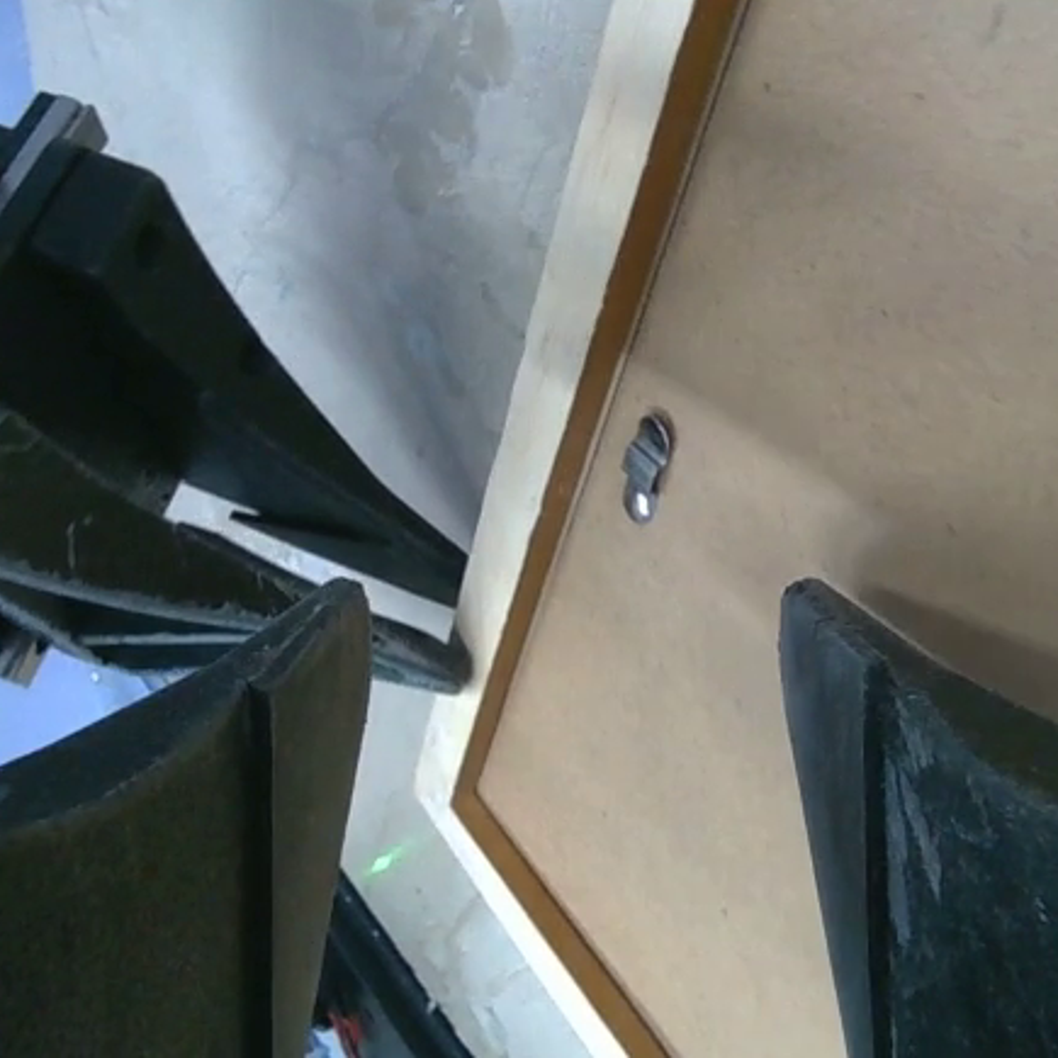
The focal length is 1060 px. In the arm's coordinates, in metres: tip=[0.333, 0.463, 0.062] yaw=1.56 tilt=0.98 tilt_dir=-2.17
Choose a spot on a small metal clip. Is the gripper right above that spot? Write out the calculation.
Small metal clip: at (648, 451)
Where the gripper would land: (751, 529)
Offset right in the picture ≈ -0.023 m
Offset up in the picture ≈ 0.008 m
Picture right, in the arm's axes = (cos(yaw), sin(yaw)) = (cos(1.56), sin(1.56)) = (0.011, 1.000)
Picture up, in the arm's axes = (-sin(yaw), cos(yaw)) = (-1.000, 0.011)
Move = offset right * picture right + offset up * picture up = -0.023 * (0.011, 1.000) + 0.008 * (-1.000, 0.011) = (-0.008, -0.023) m
Goal = tip + move = (0.333, 0.463) + (-0.008, -0.023) = (0.325, 0.440) m
Length of the move = sqrt((-0.008)^2 + (-0.023)^2) = 0.024 m
Lined up (within 0.02 m)? 0.024 >= 0.02, so no
